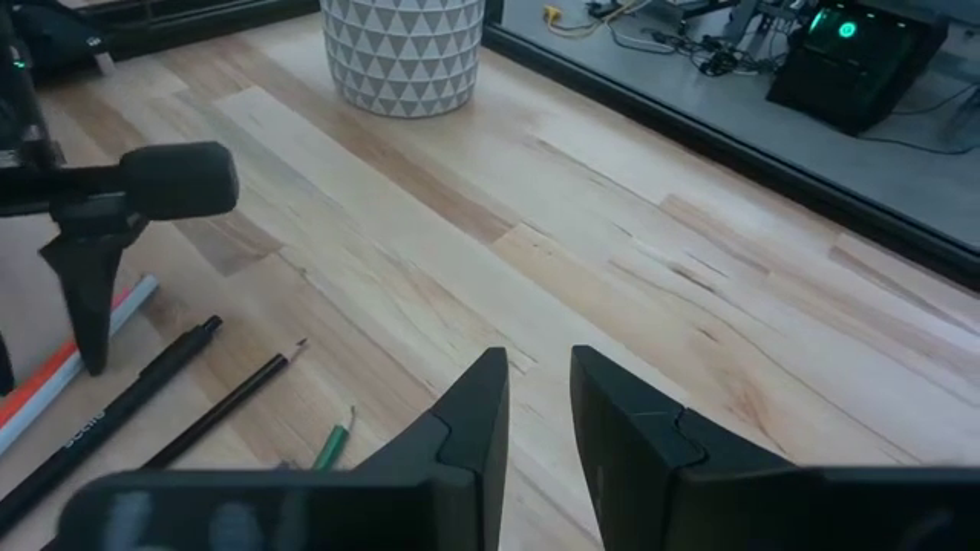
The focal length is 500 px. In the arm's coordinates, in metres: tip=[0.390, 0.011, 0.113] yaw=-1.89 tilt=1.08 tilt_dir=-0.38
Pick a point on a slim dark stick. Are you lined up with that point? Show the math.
Slim dark stick: at (49, 475)
Spot straight below the gripper: (476, 528)
Gap right in the image ≈ -0.177 m
Gap up in the image ≈ 0.012 m
Image right, in the arm's axes = (cos(yaw), sin(yaw)) = (cos(-1.89), sin(-1.89)) = (-0.314, -0.949)
Image up, in the arm's axes = (-sin(yaw), cos(yaw)) = (0.949, -0.314)
Move = gap right * image right + gap up * image up = -0.177 * (-0.314, -0.949) + 0.012 * (0.949, -0.314) = (0.067, 0.164) m
Goal = tip + move = (0.390, 0.011) + (0.067, 0.164) = (0.457, 0.175) m
Distance to move = sqrt(0.067^2 + 0.164^2) = 0.177 m
Lined up (within 0.02 m)? 0.177 >= 0.02, so no
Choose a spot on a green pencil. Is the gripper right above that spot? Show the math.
Green pencil: at (331, 450)
Spot straight below the gripper: (476, 528)
Gap right in the image ≈ -0.068 m
Gap up in the image ≈ 0.029 m
Image right, in the arm's axes = (cos(yaw), sin(yaw)) = (cos(-1.89), sin(-1.89)) = (-0.314, -0.949)
Image up, in the arm's axes = (-sin(yaw), cos(yaw)) = (0.949, -0.314)
Move = gap right * image right + gap up * image up = -0.068 * (-0.314, -0.949) + 0.029 * (0.949, -0.314) = (0.049, 0.055) m
Goal = tip + move = (0.390, 0.011) + (0.049, 0.055) = (0.439, 0.066) m
Distance to move = sqrt(0.049^2 + 0.055^2) = 0.074 m
Lined up (within 0.02 m)? 0.074 >= 0.02, so no
